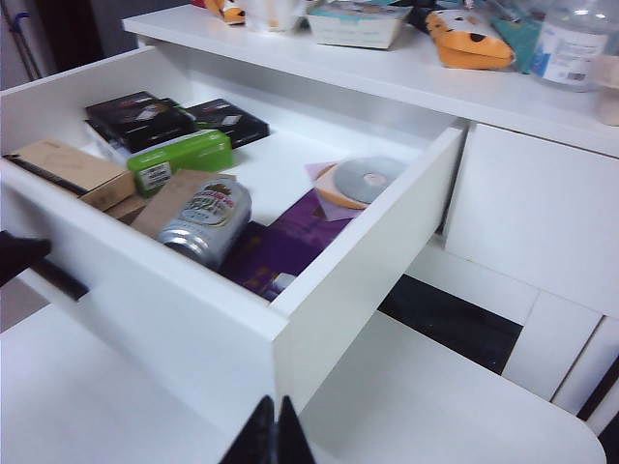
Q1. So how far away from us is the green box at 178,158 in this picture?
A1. Around 591 mm.

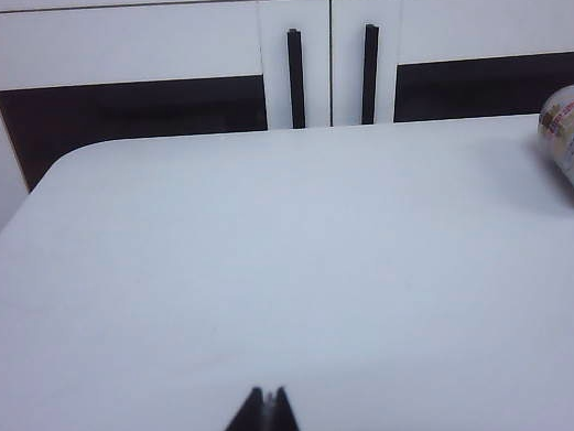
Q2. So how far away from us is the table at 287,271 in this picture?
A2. Around 304 mm.

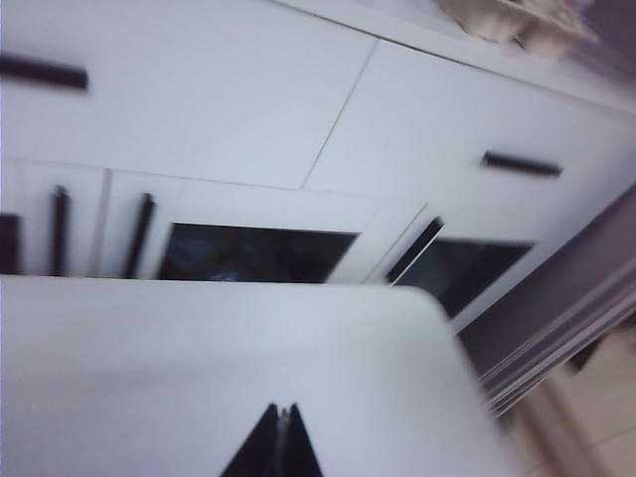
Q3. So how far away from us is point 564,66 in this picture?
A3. Around 547 mm.

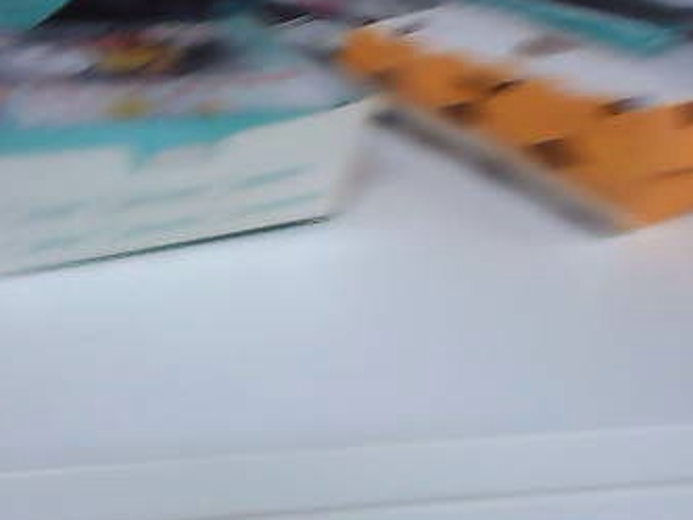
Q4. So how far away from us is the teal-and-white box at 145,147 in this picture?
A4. Around 233 mm.

